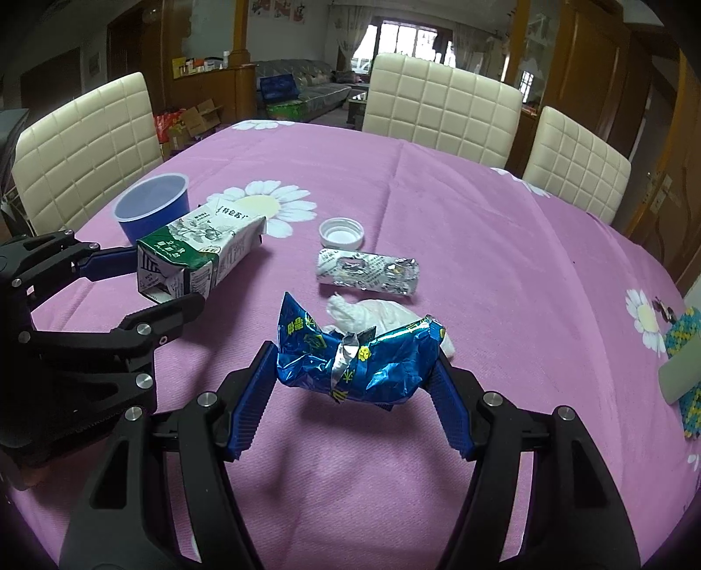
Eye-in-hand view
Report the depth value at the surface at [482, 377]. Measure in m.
The photo places the surface at [482, 377] at a depth of 0.168 meters.
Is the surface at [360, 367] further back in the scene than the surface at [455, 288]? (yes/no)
no
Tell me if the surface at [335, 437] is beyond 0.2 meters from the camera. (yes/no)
no
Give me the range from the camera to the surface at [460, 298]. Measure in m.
Along the camera's viewing axis, the surface at [460, 298] is 0.218 meters out.
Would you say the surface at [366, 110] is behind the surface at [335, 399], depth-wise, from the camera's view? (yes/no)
yes
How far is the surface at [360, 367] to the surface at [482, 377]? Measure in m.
A string stretched from the surface at [360, 367] to the surface at [482, 377] would measure 0.118 meters.
